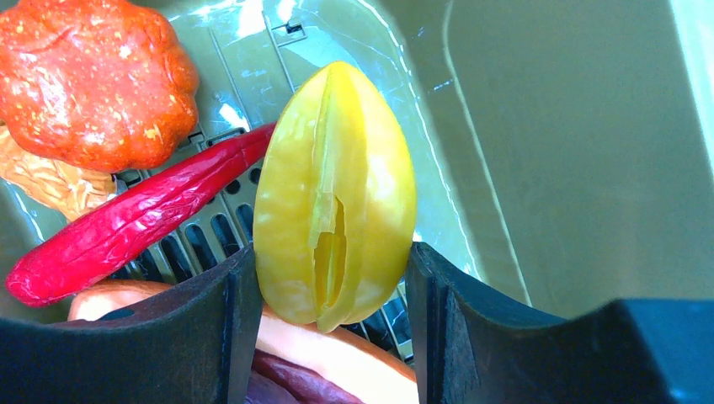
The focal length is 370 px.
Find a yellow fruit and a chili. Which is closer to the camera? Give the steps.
Yellow fruit: pixel (335, 185), depth ≈ 11.4 cm
Chili: pixel (135, 220), depth ≈ 16.7 cm
Comparison: 11.4 < 16.7
Closer: yellow fruit
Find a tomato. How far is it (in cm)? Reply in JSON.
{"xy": [97, 80], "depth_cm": 14.7}
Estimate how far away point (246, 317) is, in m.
0.108
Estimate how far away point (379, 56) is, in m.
0.235
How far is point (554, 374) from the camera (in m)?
0.046
